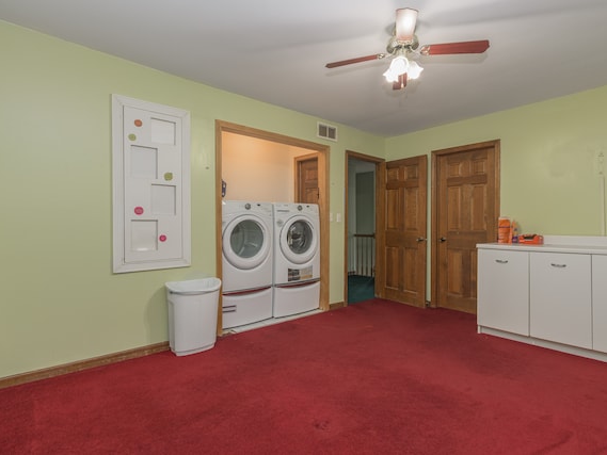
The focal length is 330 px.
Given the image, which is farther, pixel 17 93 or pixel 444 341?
pixel 444 341

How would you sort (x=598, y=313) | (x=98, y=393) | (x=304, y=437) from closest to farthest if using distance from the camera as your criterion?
(x=304, y=437)
(x=98, y=393)
(x=598, y=313)

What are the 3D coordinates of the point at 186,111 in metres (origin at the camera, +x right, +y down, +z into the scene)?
(-0.99, -0.98, 2.79)

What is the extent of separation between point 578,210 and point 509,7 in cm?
210

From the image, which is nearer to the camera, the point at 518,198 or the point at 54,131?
the point at 54,131

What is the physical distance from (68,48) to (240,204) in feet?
5.57

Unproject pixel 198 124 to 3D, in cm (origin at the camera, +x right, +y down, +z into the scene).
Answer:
(-91, -90, 288)

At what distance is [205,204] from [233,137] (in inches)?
63.3

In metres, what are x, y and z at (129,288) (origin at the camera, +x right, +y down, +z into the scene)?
(-1.32, 0.46, 2.51)

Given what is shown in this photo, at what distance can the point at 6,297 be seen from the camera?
6.74 ft

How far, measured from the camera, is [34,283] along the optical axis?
7.02ft

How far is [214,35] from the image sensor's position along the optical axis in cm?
215

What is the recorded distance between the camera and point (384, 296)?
15.0ft

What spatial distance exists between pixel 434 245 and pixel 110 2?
3780mm

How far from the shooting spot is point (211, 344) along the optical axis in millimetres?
2709

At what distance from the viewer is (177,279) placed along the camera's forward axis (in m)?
2.77

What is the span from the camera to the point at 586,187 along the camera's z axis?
117 inches

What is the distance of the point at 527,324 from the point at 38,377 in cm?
367

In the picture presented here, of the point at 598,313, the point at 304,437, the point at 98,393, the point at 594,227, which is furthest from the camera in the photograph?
the point at 594,227

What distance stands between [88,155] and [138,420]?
5.77 ft

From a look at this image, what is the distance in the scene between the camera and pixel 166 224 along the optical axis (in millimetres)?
2673

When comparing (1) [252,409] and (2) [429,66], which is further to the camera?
(2) [429,66]

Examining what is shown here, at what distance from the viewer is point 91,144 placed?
7.69ft
